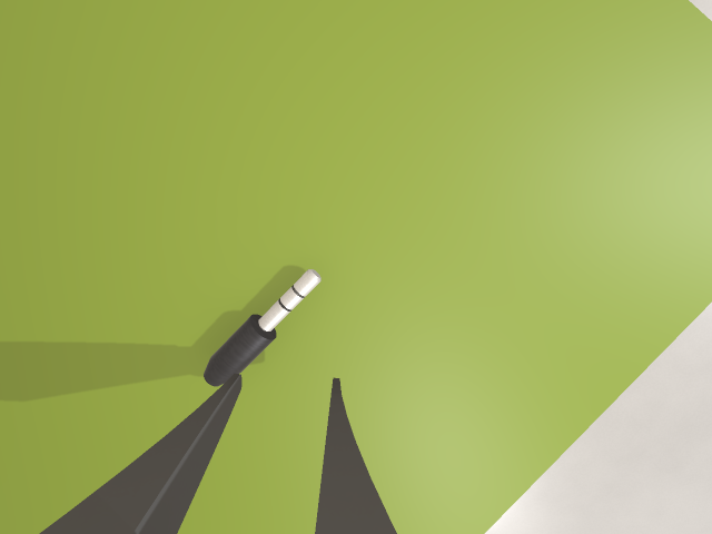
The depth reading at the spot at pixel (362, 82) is 120 millimeters.
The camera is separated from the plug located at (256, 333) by 131 millimeters.
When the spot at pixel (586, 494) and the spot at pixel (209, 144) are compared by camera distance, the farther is the spot at pixel (586, 494).
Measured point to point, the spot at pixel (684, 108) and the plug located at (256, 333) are 170 millimeters apart.
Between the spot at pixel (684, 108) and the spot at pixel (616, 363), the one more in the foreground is the spot at pixel (684, 108).
